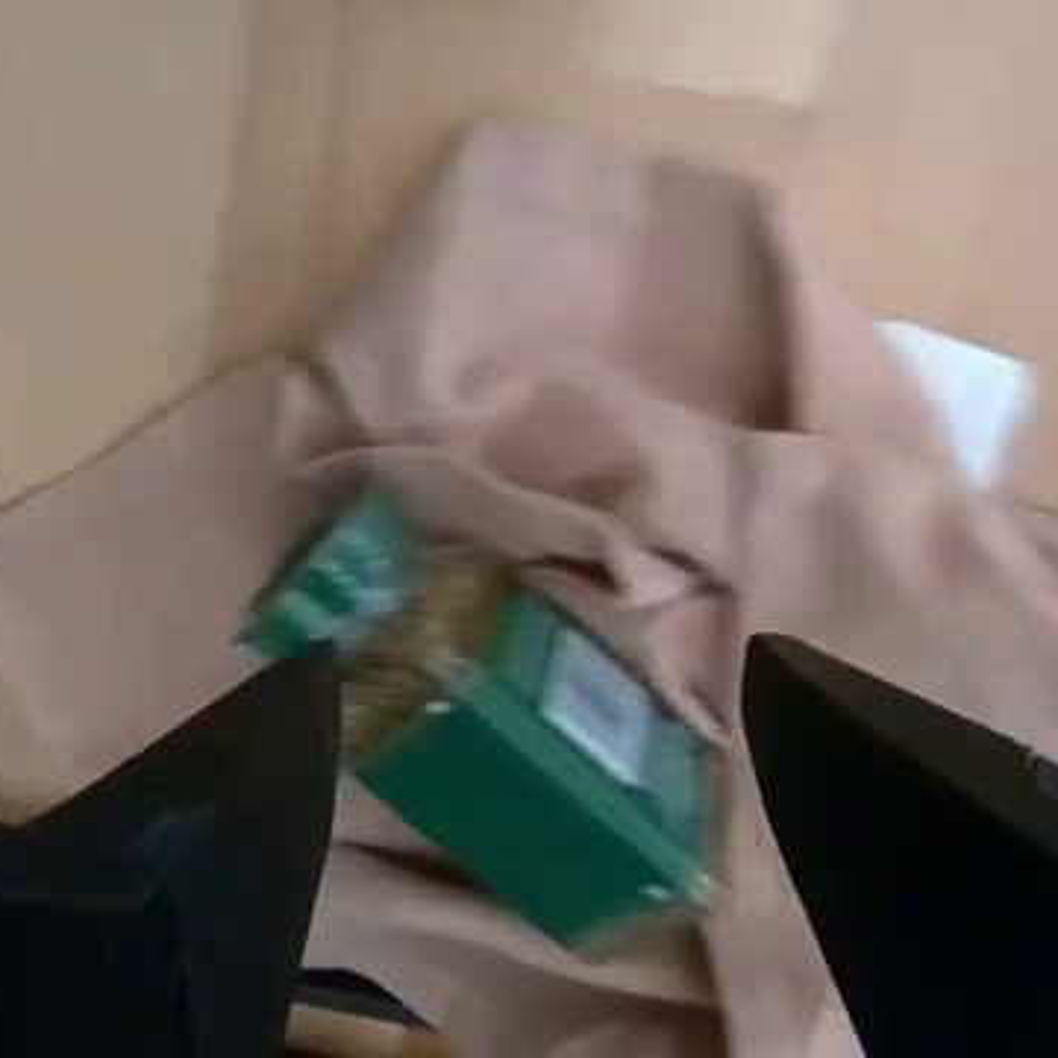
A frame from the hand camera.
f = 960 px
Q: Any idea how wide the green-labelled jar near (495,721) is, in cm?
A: 5.4 centimetres
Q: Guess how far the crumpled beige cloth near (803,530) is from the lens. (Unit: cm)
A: 18.4 centimetres
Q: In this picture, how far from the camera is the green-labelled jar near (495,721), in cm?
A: 18.0 centimetres
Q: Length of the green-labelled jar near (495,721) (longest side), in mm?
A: 107 millimetres
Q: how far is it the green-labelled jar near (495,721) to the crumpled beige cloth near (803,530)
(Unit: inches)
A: 2.8 inches
